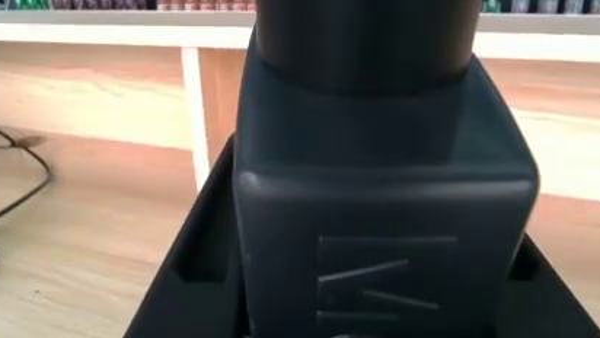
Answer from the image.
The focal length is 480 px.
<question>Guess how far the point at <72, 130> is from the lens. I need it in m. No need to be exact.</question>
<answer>about 0.72 m</answer>
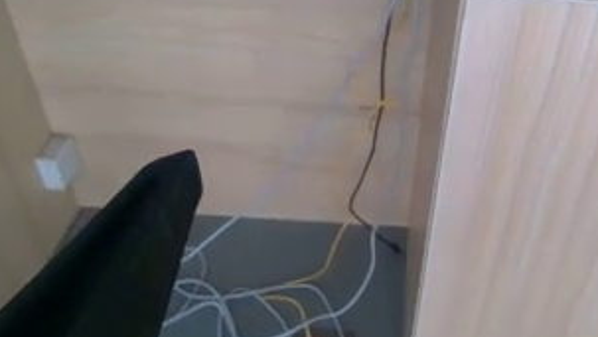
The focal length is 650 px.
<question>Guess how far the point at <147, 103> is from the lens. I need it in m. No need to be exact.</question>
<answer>about 1.42 m</answer>
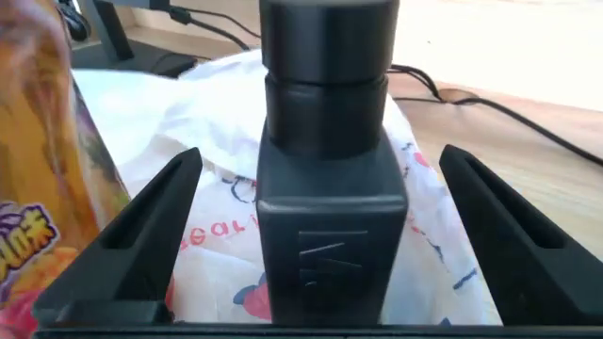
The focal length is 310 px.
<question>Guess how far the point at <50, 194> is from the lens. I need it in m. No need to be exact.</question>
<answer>about 0.09 m</answer>
